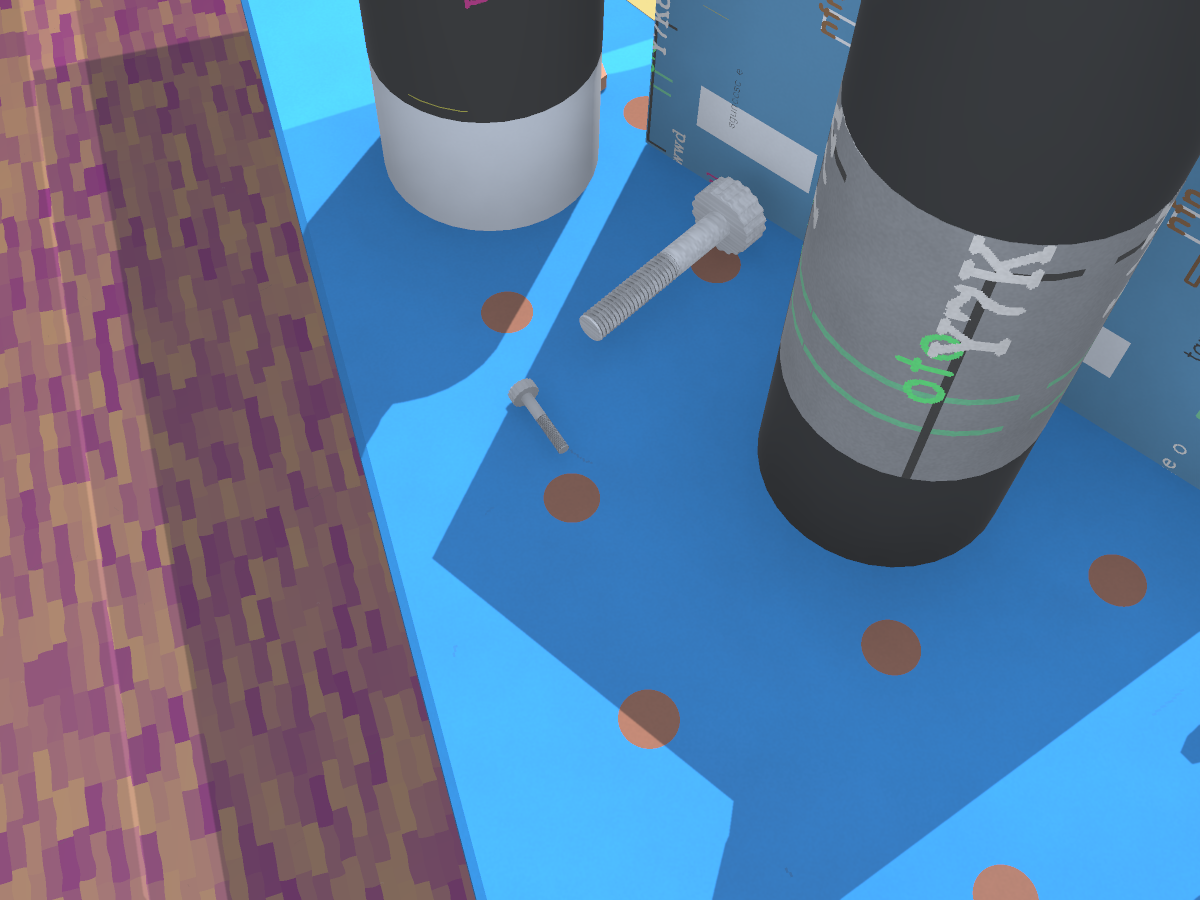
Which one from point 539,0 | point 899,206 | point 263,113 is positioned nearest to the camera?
point 899,206

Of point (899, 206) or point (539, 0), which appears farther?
point (539, 0)

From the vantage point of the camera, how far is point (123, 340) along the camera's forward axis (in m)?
1.27

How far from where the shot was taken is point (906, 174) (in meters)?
0.22

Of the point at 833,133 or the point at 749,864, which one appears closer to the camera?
the point at 833,133

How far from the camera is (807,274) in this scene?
26.3 cm

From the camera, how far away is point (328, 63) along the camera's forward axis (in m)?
0.40

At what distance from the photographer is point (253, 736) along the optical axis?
3.532ft

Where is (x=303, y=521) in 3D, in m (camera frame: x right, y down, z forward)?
(-0.258, 0.062, 1.178)

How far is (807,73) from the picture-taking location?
320 millimetres

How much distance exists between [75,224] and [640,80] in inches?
43.14

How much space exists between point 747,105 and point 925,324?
12.3 cm

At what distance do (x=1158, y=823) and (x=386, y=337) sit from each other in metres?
0.21

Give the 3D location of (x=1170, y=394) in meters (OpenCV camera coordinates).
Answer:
(0.131, -0.013, 0.311)

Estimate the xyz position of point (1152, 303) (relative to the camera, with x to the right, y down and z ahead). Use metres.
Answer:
(0.121, -0.032, 0.297)

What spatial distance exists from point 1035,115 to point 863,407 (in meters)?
0.08

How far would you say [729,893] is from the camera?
27.4 centimetres

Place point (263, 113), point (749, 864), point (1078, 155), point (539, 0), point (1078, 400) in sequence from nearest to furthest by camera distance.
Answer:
point (1078, 155) < point (749, 864) < point (539, 0) < point (1078, 400) < point (263, 113)

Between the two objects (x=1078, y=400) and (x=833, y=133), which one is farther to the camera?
(x=1078, y=400)

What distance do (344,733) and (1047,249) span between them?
0.94 m

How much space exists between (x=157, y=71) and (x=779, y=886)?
138.2 cm

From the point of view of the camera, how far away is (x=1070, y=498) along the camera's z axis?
325 mm

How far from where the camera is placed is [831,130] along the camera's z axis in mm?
241
